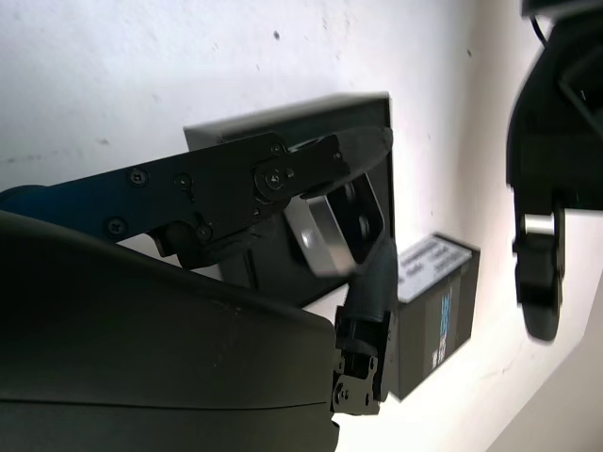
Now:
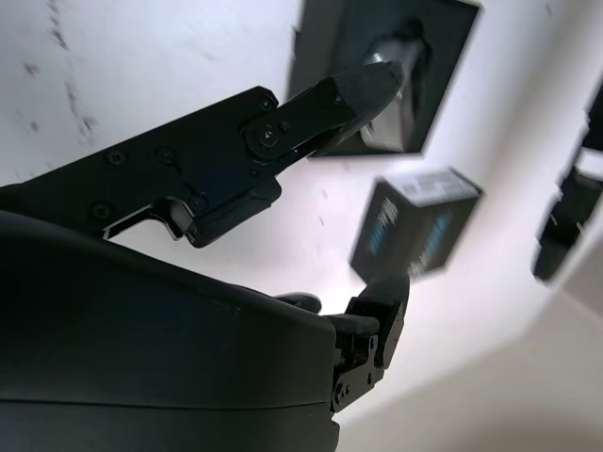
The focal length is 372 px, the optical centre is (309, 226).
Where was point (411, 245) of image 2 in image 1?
[423, 340]
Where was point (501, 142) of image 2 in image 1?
[476, 185]
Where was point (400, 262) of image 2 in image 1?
[420, 360]
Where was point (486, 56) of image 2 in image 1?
[421, 115]
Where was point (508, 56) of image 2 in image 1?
[443, 106]
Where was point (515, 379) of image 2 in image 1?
out of view
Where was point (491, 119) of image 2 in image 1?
[454, 169]
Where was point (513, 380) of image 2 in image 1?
out of view
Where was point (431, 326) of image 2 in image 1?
[487, 388]
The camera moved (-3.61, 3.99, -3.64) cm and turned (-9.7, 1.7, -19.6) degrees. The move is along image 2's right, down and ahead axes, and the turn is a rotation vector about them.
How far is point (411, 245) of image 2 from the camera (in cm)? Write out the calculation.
Same point in image 1: (423, 340)
Lens distortion: small
With the camera's turn undone = (423, 340) rotated by (9.7, -1.7, 19.6) degrees = (374, 302)
Parallax in y = 302 − 245 = 57 px
Pixels from centre = 302 − 226 = 76 px
Depth = (focal length × move down − pixels from centre × move ahead) / parallax = (372 × 3.99 − 76 × (-3.64)) / 57 = (1484.28 − (-276.64)) / 57 = 1760.92 / 57 = 30.9 cm
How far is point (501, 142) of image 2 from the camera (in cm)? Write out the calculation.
Same point in image 1: (476, 185)
Lens distortion: small
With the camera's turn undone = (476, 185) rotated by (9.7, -1.7, 19.6) degrees = (481, 180)
Parallax in y = 180 − 142 = 38 px
Pixels from centre = 180 − 226 = -46 px
Depth = (focal length × move down − pixels from centre × move ahead) / parallax = (372 × 3.99 − (-46) × (-3.64)) / 38 = (1484.28 − 167.44) / 38 = 1316.84 / 38 = 34.7 cm
